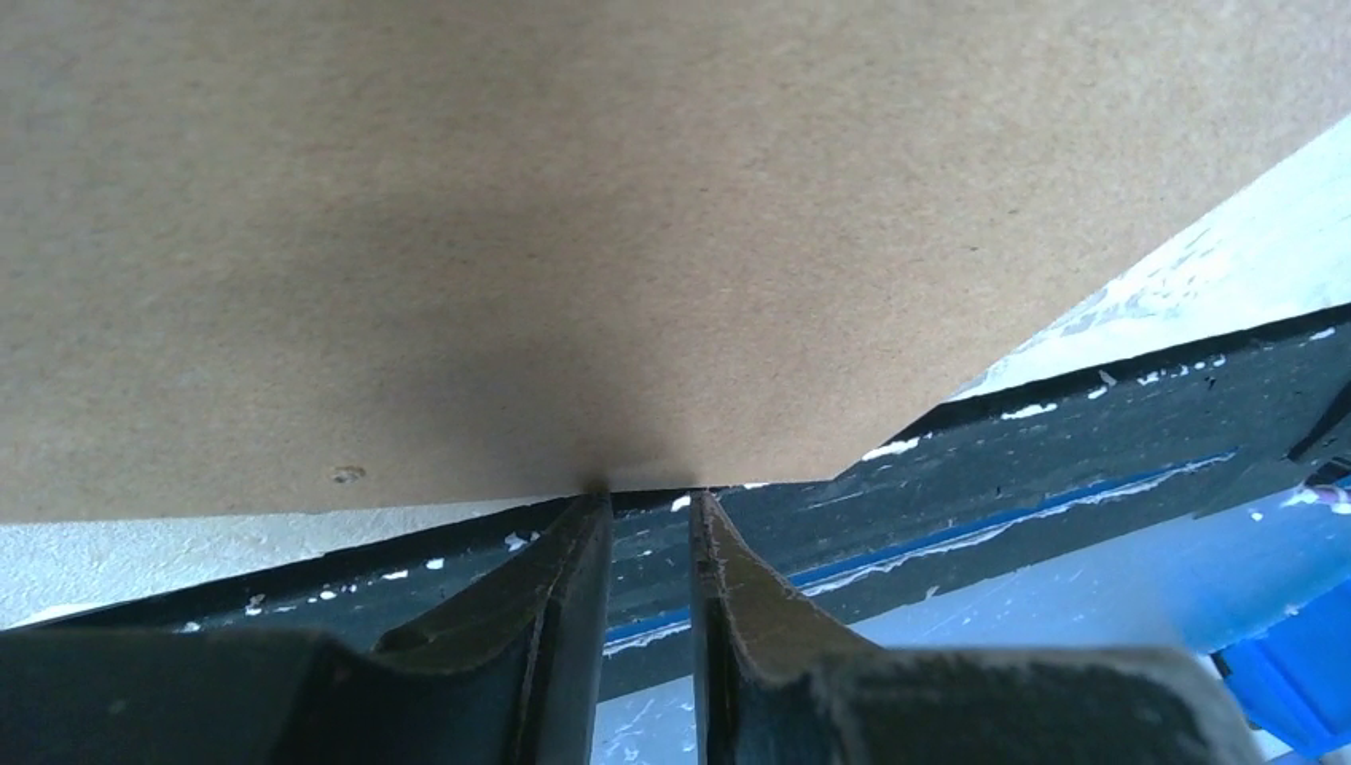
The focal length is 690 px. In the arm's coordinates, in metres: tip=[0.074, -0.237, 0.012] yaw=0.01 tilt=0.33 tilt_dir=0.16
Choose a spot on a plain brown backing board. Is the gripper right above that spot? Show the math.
Plain brown backing board: at (480, 247)
Going straight down, the gripper lands at: (640, 477)
Gap right in the picture ≈ -0.022 m
Gap up in the picture ≈ 0.069 m
Picture right, in the arm's axes = (cos(yaw), sin(yaw)) = (cos(0.01), sin(0.01)) = (1.000, 0.010)
Picture up, in the arm's axes = (-sin(yaw), cos(yaw)) = (-0.010, 1.000)
Move = gap right × picture right + gap up × picture up = -0.022 × (1.000, 0.010) + 0.069 × (-0.010, 1.000) = (-0.023, 0.069) m
New position = tip + move = (0.074, -0.237) + (-0.023, 0.069) = (0.051, -0.168) m
Length of the move = √((-0.023)² + 0.069²) = 0.073 m
Lined up (within 0.02 m)? 0.073 ≥ 0.02, so no
